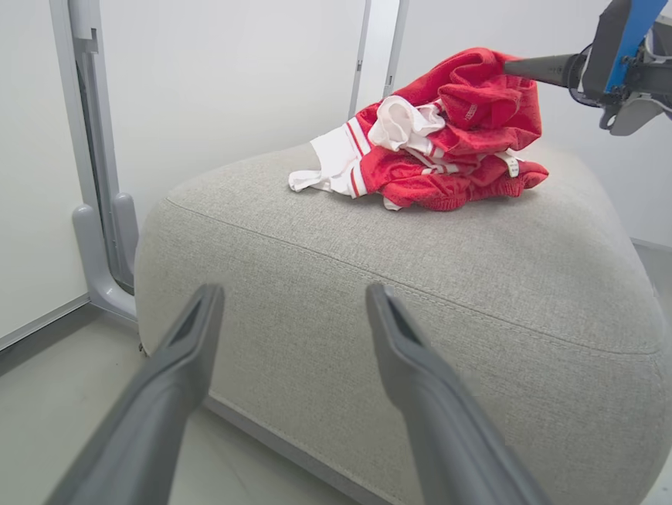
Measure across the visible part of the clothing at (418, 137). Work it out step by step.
Actual span ≈ 22.8 cm
Opposite edges: (319, 158), (539, 113)
Span in pixels = √((539 − 319)² + (158 − 113)²) = 225 px
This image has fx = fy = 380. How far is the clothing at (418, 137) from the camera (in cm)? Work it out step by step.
Depth = focal length × actual span ÷ span in pixels = 380 × 22.8 ÷ 225 = 38.5 cm
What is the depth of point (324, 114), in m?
1.289
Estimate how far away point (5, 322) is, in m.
0.559
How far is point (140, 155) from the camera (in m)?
0.695
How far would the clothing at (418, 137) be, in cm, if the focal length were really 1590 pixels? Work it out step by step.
Depth = focal length × actual span ÷ span in pixels = 1590 × 22.8 ÷ 225 = 161.1 cm
